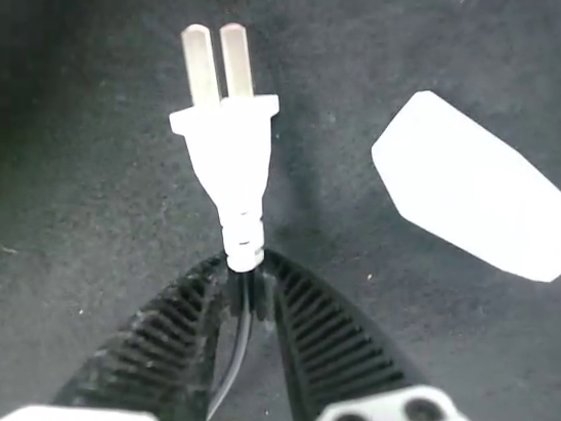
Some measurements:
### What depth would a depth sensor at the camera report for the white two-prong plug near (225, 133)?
around 102 millimeters

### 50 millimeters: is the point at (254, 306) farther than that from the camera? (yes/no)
yes

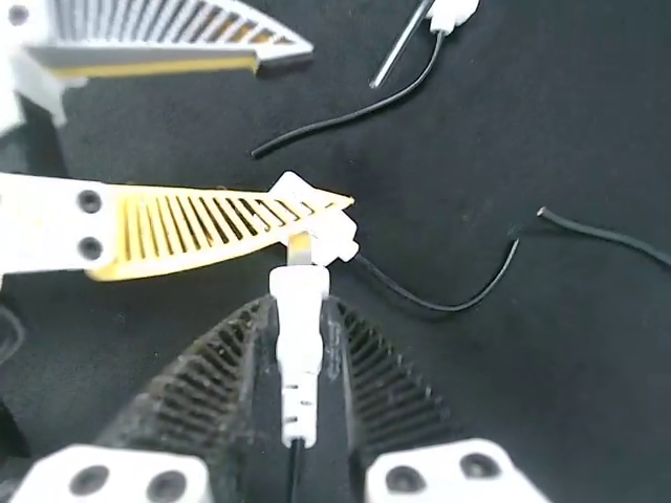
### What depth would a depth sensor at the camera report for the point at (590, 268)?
around 291 millimeters

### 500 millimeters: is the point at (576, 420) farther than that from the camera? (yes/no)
no

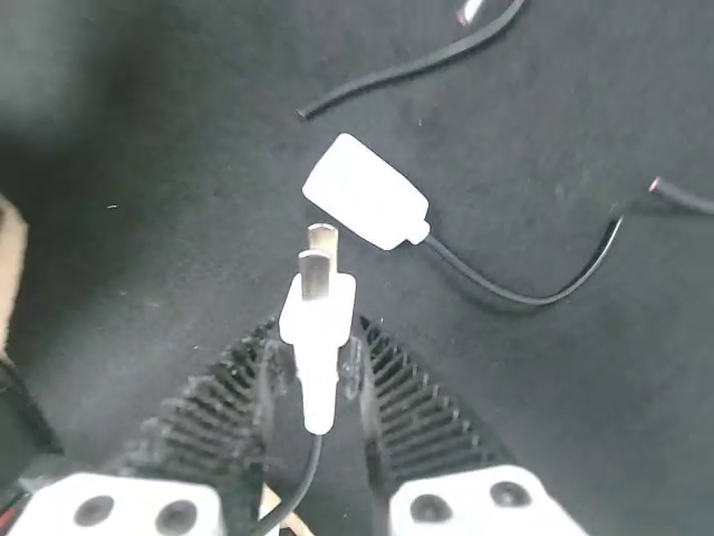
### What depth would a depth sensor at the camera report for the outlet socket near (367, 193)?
around 218 millimeters

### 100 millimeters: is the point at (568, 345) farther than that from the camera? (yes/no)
yes

